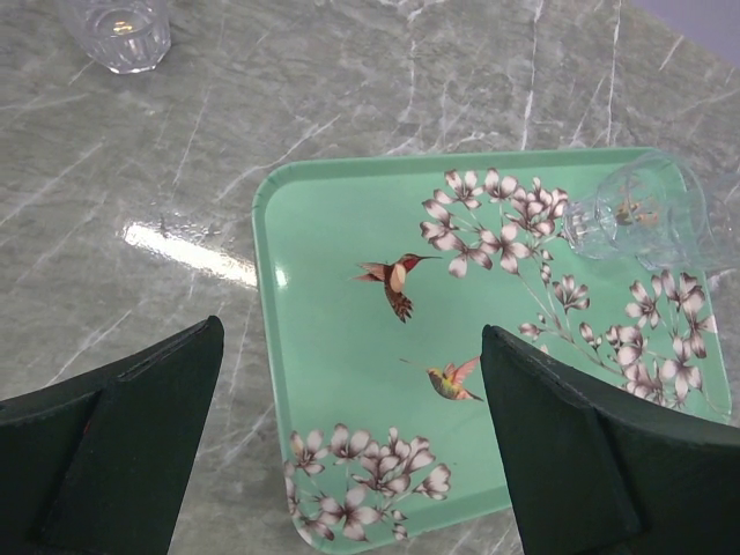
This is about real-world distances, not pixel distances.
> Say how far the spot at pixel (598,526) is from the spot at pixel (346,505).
about 31.9 centimetres
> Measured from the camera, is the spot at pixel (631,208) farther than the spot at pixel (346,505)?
yes
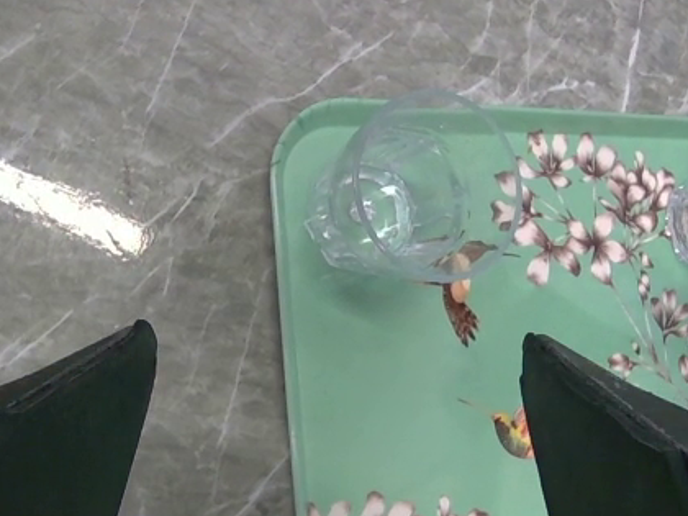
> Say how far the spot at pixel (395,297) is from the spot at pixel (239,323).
about 8.9 centimetres
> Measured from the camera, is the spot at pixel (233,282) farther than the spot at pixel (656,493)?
yes
